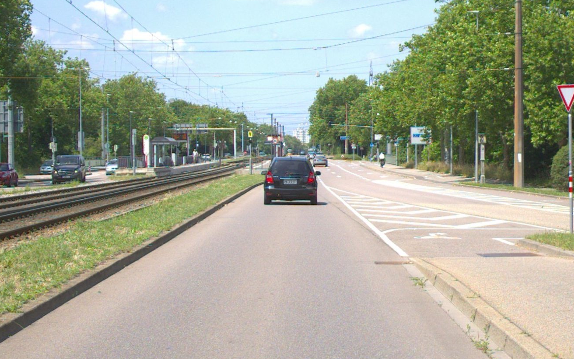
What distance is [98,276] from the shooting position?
1709 centimetres

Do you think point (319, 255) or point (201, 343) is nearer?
point (201, 343)

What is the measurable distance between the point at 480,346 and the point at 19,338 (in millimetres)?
3762

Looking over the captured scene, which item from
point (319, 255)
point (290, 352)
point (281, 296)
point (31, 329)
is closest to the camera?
point (290, 352)

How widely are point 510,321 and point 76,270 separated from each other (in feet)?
20.0

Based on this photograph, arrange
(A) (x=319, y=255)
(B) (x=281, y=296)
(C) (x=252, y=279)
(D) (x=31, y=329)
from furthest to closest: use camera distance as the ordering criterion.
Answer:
(A) (x=319, y=255)
(C) (x=252, y=279)
(B) (x=281, y=296)
(D) (x=31, y=329)

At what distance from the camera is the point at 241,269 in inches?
781

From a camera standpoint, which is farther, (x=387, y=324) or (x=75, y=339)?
(x=387, y=324)

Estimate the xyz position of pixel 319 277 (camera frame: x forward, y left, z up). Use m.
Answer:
(18.89, -0.41, -1.22)

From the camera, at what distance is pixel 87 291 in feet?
52.8

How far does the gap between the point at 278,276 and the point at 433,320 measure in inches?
207

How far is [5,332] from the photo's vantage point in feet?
39.4

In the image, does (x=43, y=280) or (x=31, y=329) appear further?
(x=43, y=280)

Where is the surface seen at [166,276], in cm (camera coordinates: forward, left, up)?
(1880, 150, -120)

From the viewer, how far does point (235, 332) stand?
1276cm

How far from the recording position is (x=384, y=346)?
1196cm

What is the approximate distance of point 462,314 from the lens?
14.5 metres

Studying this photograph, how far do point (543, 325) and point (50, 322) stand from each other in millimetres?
4439

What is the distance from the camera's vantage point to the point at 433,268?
65.2ft

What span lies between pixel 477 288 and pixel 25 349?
5669 millimetres

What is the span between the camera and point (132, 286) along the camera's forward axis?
17.3m

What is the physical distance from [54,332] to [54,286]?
8.26 ft

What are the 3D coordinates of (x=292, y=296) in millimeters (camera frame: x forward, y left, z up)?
(16177, -54, -1254)
